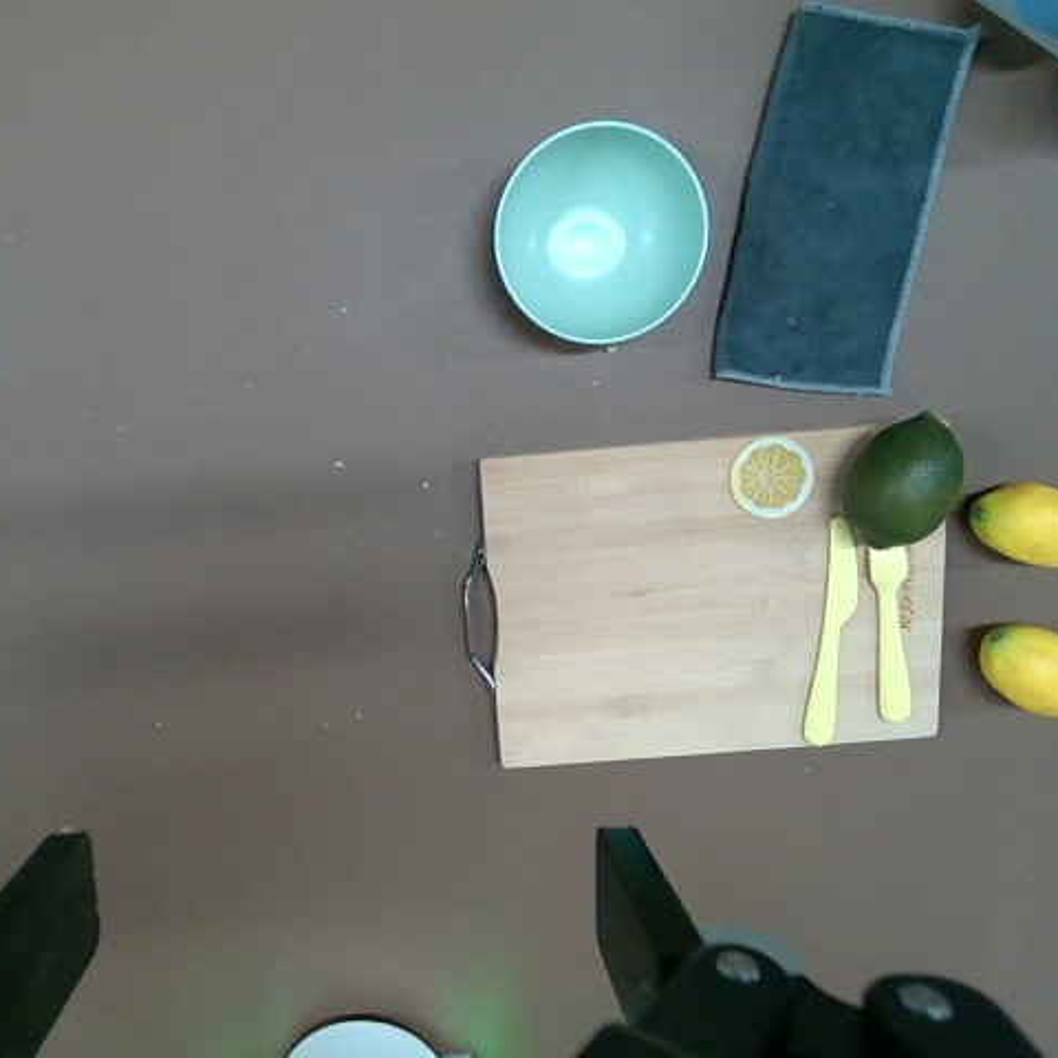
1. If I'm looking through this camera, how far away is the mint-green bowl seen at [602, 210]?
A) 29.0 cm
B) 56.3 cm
B)
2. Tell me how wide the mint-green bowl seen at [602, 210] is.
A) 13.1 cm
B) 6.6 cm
A)
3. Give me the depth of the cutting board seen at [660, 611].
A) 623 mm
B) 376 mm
A)
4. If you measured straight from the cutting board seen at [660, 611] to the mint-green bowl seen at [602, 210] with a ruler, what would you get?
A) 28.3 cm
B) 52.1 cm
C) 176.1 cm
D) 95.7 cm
A)
